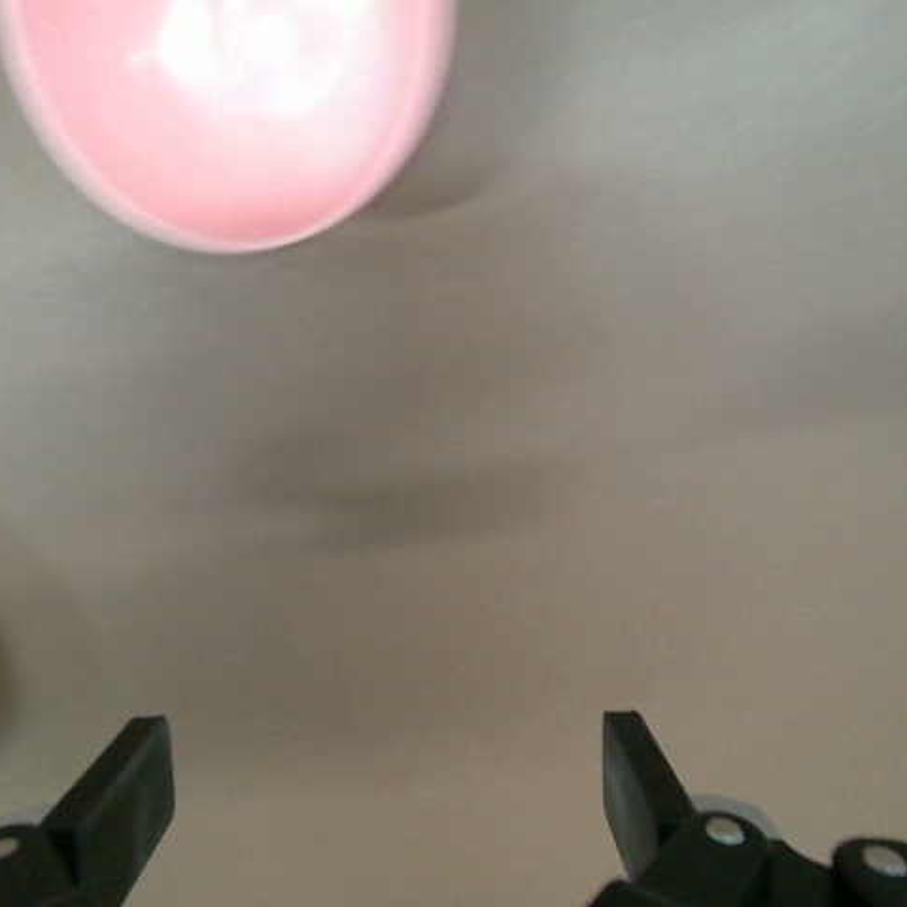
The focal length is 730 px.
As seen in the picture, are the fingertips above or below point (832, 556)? below
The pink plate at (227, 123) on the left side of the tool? yes
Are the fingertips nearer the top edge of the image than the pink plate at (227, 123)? no
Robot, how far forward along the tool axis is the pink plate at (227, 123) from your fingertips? 5.0 inches
